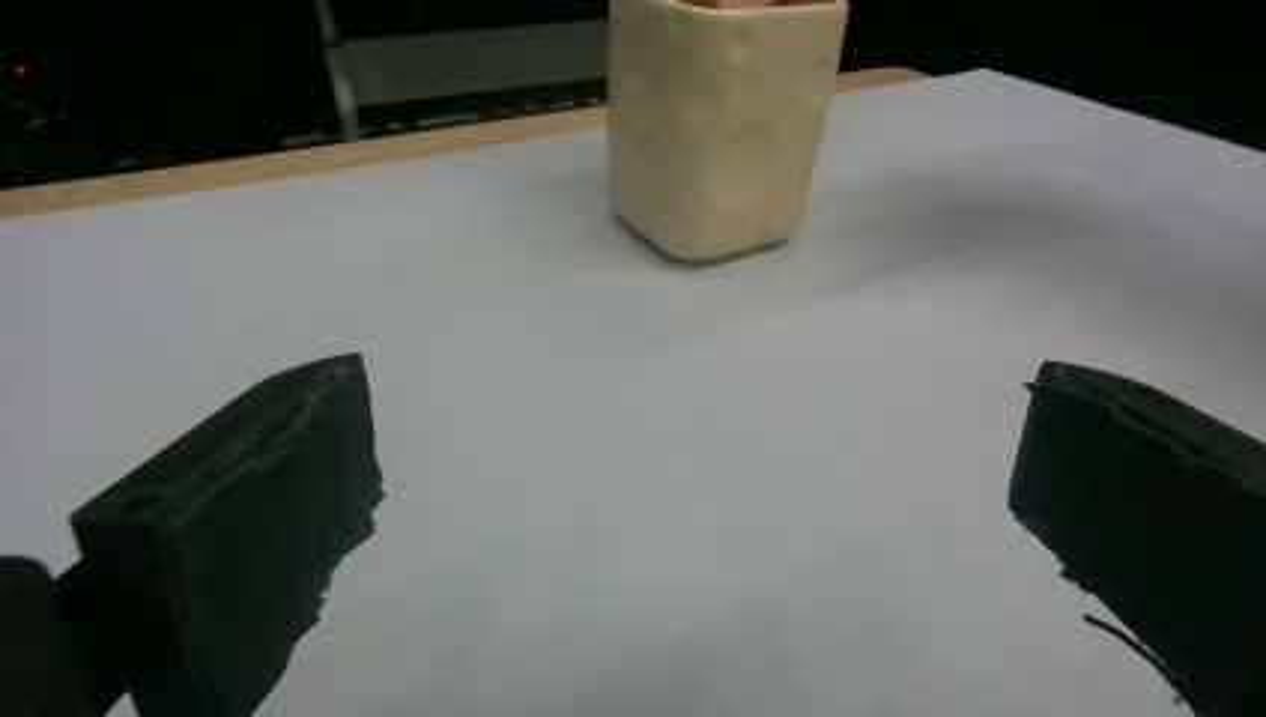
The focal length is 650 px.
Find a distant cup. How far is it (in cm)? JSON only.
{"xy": [727, 126], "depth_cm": 26.4}
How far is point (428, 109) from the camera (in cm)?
165.5
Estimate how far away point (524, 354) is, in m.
0.254
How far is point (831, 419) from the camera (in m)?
0.232
